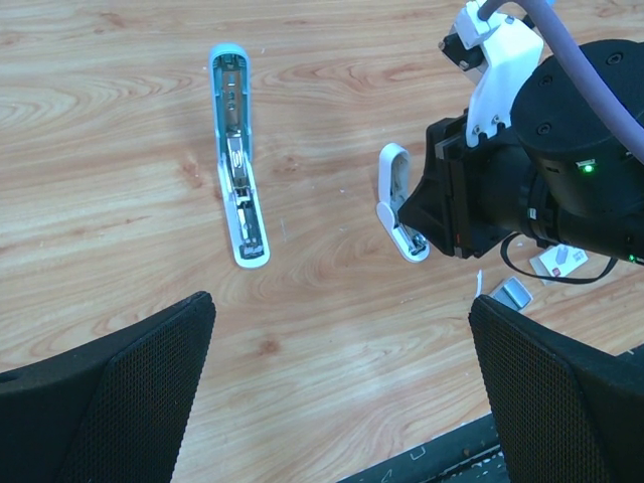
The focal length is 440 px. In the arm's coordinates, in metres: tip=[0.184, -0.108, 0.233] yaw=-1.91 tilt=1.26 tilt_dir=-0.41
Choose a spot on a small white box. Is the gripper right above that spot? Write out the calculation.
Small white box: pixel (561, 259)
Going straight down, the gripper lands at: (277, 367)
Offset right in the picture ≈ 0.276 m
Offset up in the picture ≈ 0.116 m
Picture right, in the arm's axes = (cos(yaw), sin(yaw)) = (cos(-1.91), sin(-1.91)) = (-0.333, -0.943)
Picture up, in the arm's axes = (-sin(yaw), cos(yaw)) = (0.943, -0.333)
Move = offset right × picture right + offset up × picture up = 0.276 × (-0.333, -0.943) + 0.116 × (0.943, -0.333) = (0.017, -0.299) m
Goal = tip + move = (0.184, -0.108) + (0.017, -0.299) = (0.201, -0.407) m
Length of the move = √(0.017² + (-0.299)²) = 0.299 m
Lined up (within 0.02 m)? 0.299 ≥ 0.02, so no
